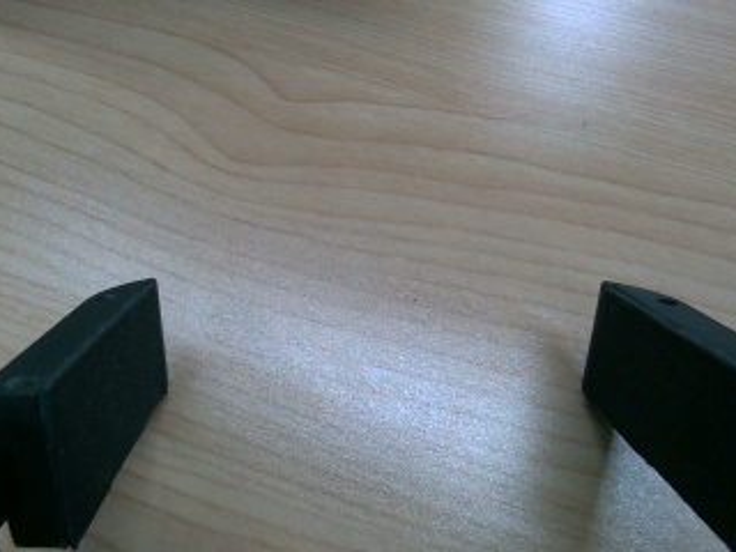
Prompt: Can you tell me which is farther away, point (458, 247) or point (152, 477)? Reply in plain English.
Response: Measured from the camera, the farther of point (458, 247) and point (152, 477) is point (458, 247).

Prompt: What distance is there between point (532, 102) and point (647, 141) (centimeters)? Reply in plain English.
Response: distance from point (532, 102) to point (647, 141) is roughly 4 cm

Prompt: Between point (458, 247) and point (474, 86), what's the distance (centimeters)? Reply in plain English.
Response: The distance of point (458, 247) from point (474, 86) is about 7 cm.

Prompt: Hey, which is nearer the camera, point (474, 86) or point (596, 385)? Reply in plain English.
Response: Comparing how far point (474, 86) and point (596, 385) are from the camera, the nearer is point (596, 385).

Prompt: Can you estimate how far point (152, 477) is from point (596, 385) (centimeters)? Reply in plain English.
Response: The direct distance between point (596, 385) and point (152, 477) works out to 10 cm.

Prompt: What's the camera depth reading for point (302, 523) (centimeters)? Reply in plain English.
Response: From the lens, point (302, 523) is about 11 cm away.

